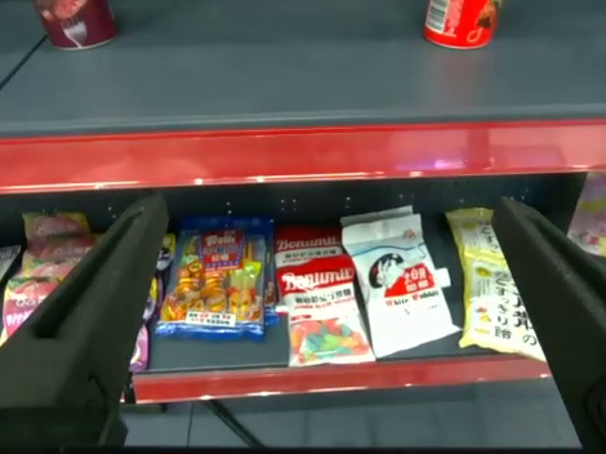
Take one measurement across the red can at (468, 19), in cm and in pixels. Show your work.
Physical size ~ 6.3 cm
Opposite edges: (426, 19), (497, 19)
Size in pixels = 497 - 426 = 71 px
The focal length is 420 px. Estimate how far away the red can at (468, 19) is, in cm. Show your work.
Distance = focal length * physical size / size in pixels = 420 * 6.3 / 71 = 37.3 cm
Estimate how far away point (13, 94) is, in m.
0.35
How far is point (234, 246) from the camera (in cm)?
72.4
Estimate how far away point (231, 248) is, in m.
0.72
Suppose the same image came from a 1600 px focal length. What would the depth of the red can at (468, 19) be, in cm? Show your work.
Distance = focal length * physical size / size in pixels = 1600 * 6.3 / 71 = 142.0 cm
